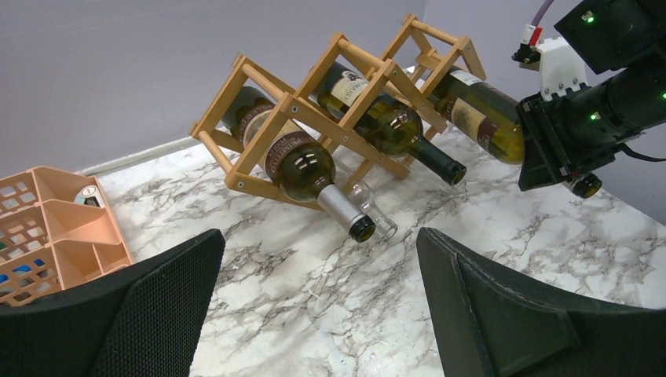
> Going 19 centimeters along the direction the fingers point: short of the wine bottle at <479, 118> still? Yes or no?
Yes
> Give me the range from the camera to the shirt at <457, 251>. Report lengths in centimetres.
No shirt in view
